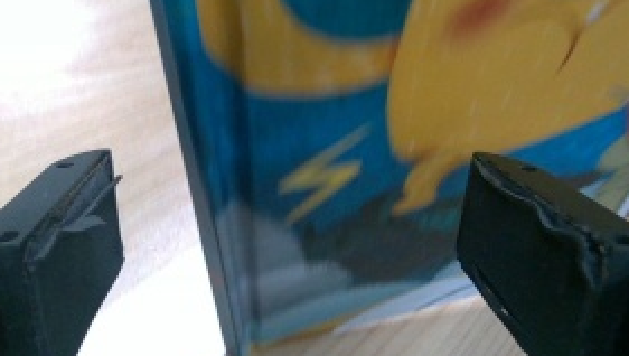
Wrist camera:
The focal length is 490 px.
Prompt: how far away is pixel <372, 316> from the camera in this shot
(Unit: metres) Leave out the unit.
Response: 0.165

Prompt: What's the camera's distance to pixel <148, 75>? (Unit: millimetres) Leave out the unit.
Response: 215

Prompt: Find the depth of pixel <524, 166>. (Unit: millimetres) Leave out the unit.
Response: 98

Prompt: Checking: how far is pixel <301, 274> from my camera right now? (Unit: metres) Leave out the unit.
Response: 0.132

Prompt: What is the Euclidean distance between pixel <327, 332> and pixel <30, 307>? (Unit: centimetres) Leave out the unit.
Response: 11.3

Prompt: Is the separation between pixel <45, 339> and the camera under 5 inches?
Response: yes

